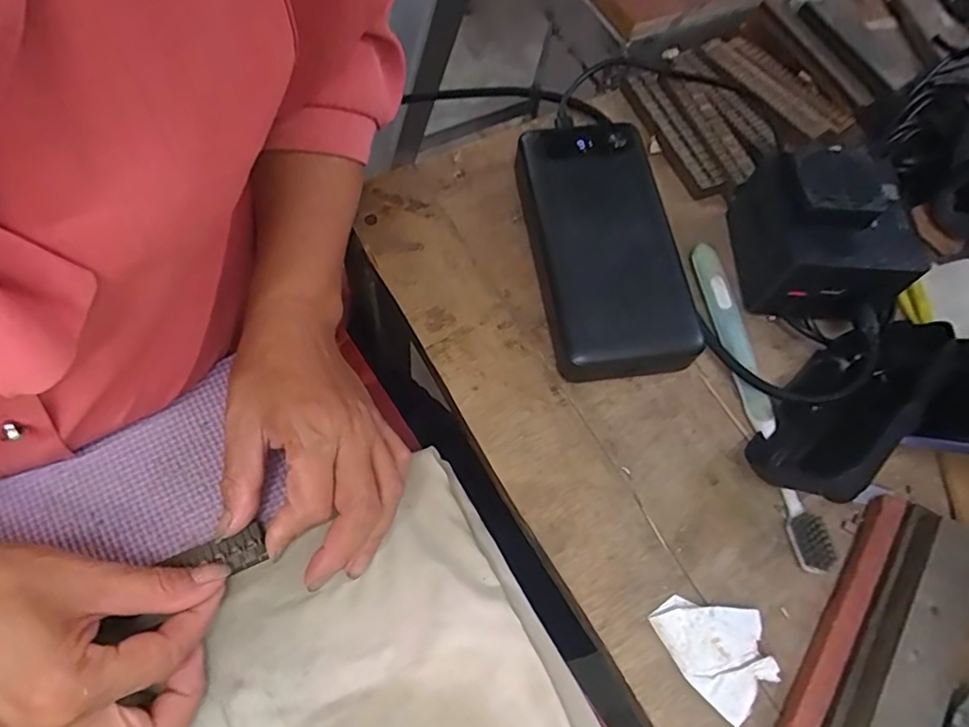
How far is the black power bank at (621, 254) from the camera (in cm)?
32.0
